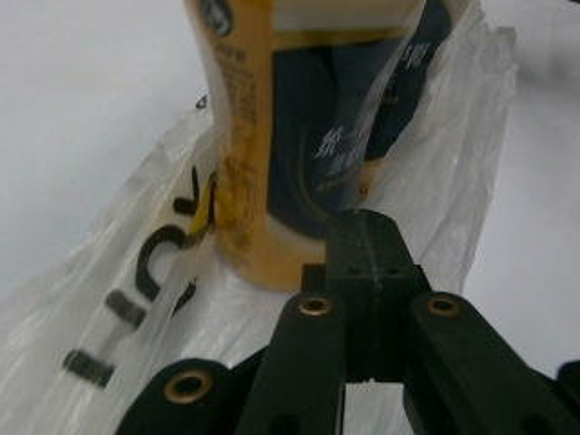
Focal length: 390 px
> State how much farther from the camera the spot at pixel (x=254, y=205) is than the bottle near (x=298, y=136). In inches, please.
1.1
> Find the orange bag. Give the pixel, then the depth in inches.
not in frame
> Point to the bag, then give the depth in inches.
(x=116, y=299), 6.4 in
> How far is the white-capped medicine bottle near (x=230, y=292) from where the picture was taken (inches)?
not found
